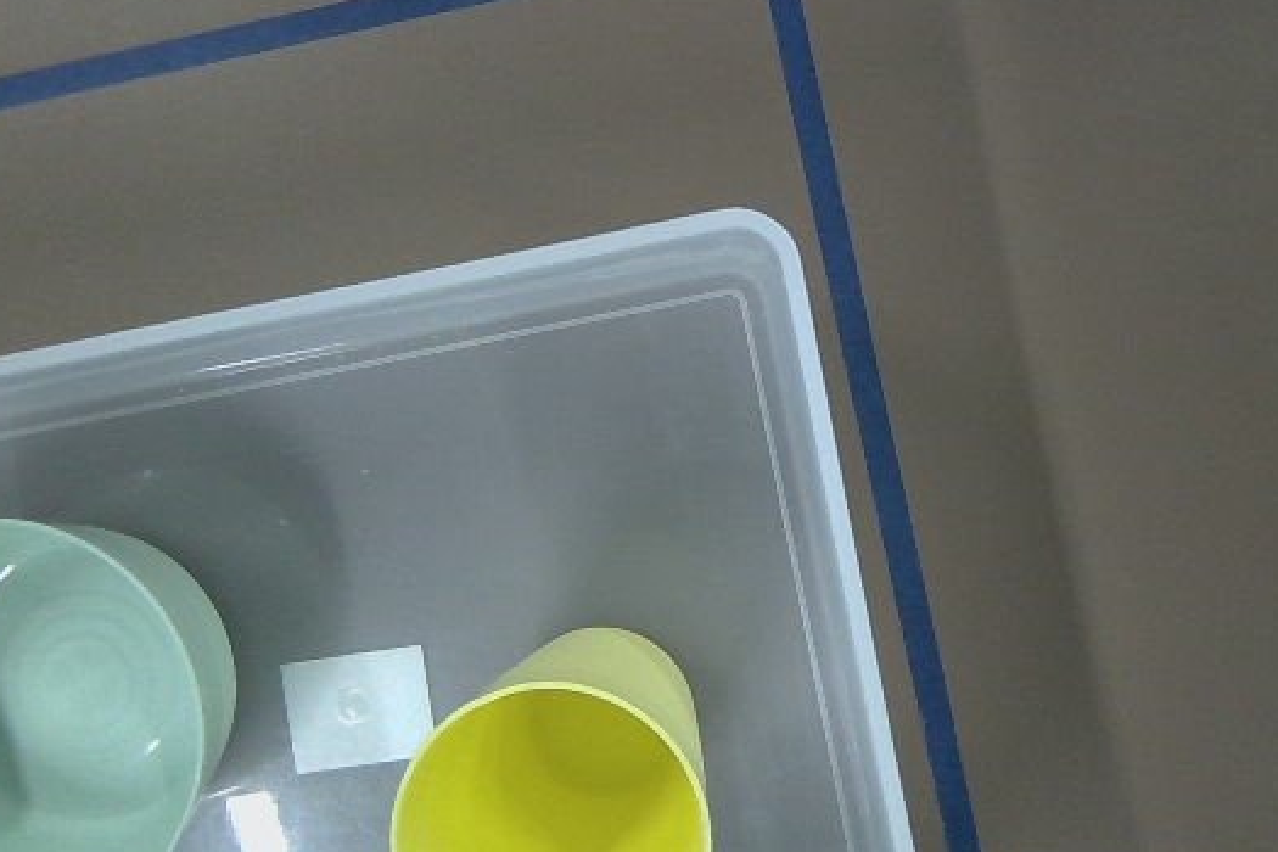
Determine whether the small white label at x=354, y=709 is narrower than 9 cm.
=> yes
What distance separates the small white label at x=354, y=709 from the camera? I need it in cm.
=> I'd estimate 35.1 cm.
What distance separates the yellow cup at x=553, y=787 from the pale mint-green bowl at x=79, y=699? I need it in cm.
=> approx 15.3 cm
